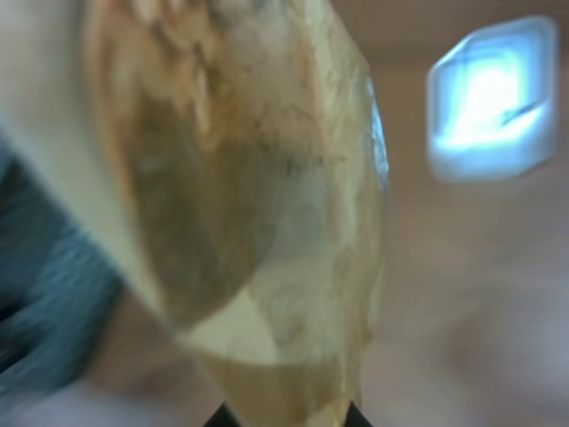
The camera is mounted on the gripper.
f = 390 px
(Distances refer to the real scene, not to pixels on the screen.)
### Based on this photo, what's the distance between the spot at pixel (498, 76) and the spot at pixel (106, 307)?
Approximately 26.5in.

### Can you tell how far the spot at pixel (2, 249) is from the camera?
Approximately 20.9in.

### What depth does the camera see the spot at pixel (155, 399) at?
Approximately 21.0in.

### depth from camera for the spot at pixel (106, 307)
Approximately 26.0in.

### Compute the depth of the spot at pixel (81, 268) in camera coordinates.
Approximately 24.8in.

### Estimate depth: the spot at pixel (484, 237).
Approximately 16.2in.

